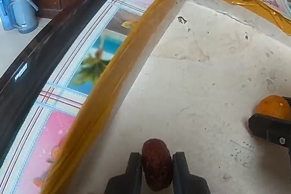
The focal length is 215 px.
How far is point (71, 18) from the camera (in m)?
0.213
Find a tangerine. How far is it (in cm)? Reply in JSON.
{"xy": [274, 108], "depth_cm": 15.3}
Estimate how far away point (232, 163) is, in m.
0.149
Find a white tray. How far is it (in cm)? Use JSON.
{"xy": [211, 59], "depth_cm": 20.7}
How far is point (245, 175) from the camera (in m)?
0.145
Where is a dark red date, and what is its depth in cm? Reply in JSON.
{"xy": [156, 168], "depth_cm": 10.9}
